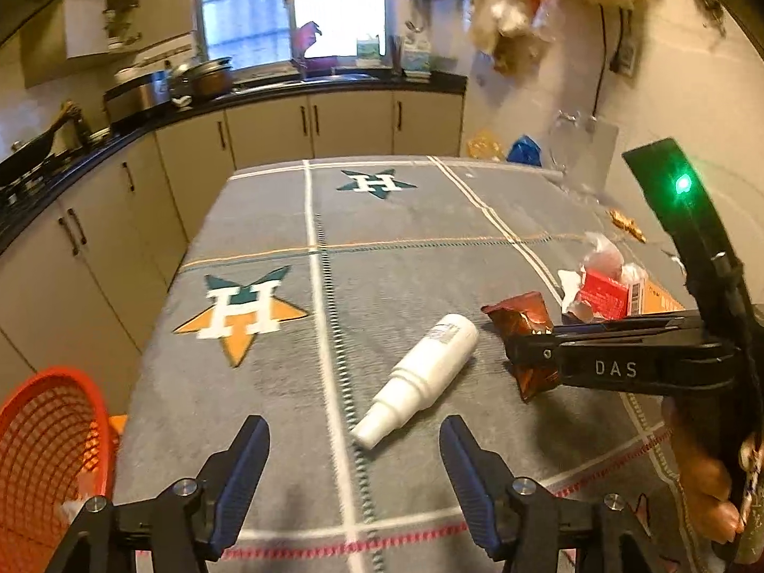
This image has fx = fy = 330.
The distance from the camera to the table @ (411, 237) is 31 centimeters.
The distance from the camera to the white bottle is 17 centimeters.
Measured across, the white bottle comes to 3 centimeters.
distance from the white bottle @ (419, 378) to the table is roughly 19 centimeters
